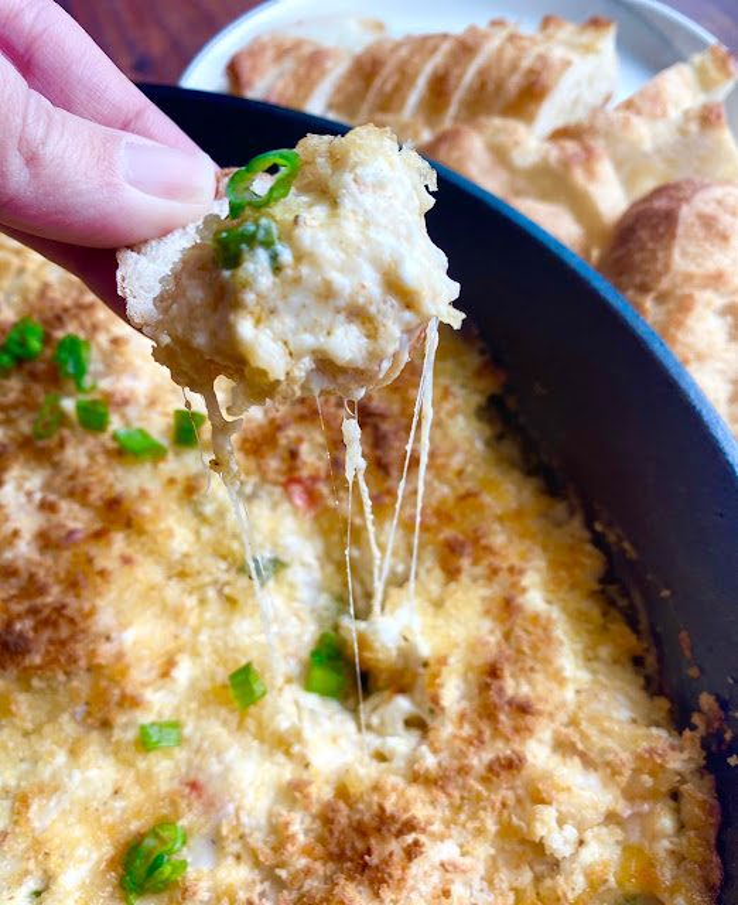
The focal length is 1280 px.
* **depth to the stretched cheese string near (349, 480) (cm):** 22.5
* **point (488, 444) z-depth (cm):** 30.5
* **closer one (the green onion garnish near (252, 171), point (221, 723)):** green onion garnish near (252, 171)
* **camera range to point (201, 127) (cm):** 30.8
* **point (511, 376) depth value (cm):** 31.6
* **est. distance the stretched cheese string near (349, 480) to the green onion garnish near (252, 171) (cm):** 5.6
